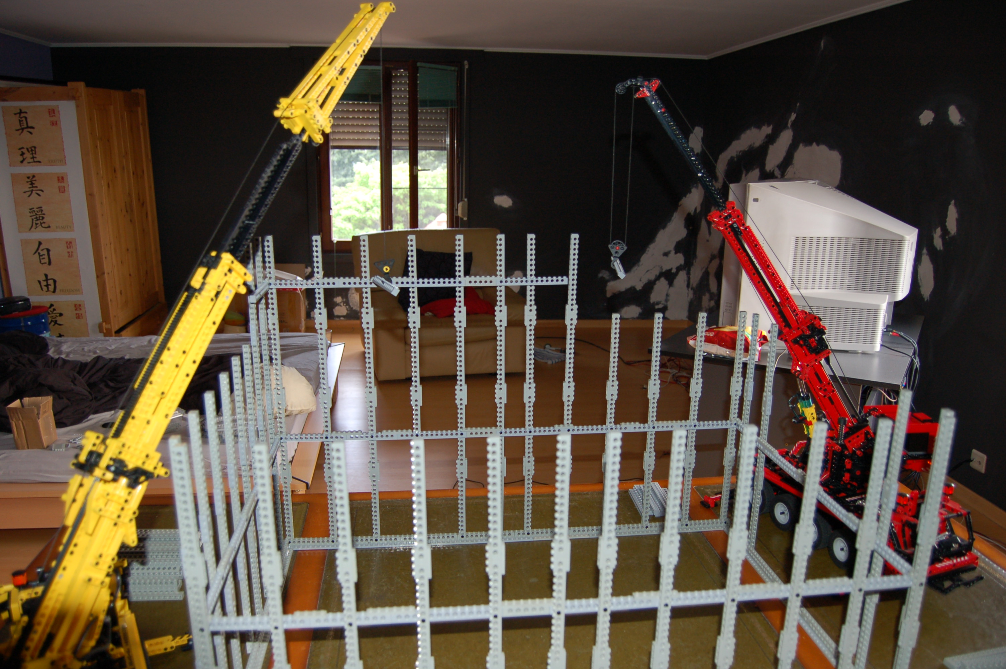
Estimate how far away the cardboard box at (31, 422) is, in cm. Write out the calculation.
Edges: (31, 397), (31, 449)
Real span ≈ 17.9 cm
Apparent span = 449 − 397 = 52 px
Focal length ≈ 750 px
Distance = focal length × real span ÷ apparent span = 750 × 17.9 ÷ 52 = 258.2 cm
